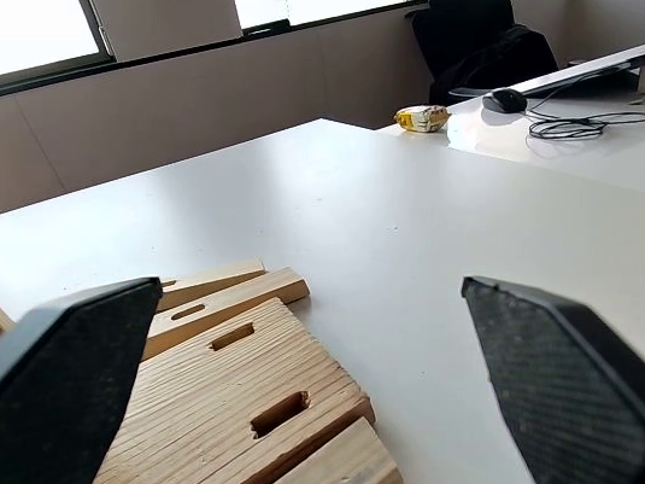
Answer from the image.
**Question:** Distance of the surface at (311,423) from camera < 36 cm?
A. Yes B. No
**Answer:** A.

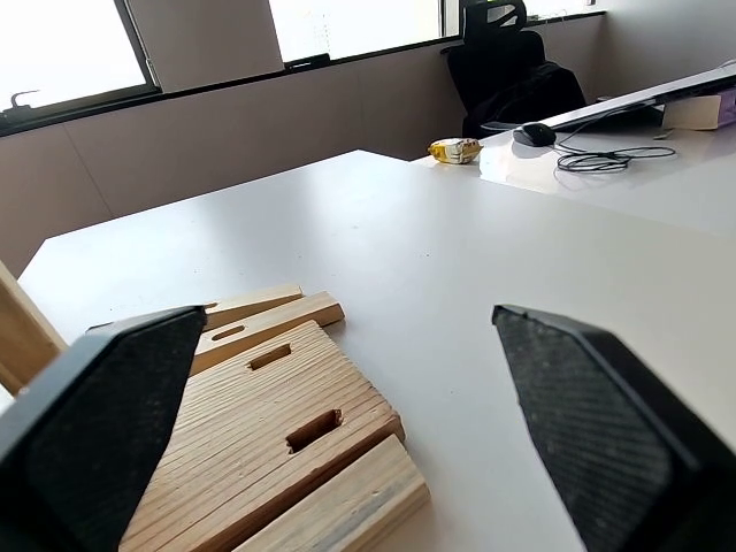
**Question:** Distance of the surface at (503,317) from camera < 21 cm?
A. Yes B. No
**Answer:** A.

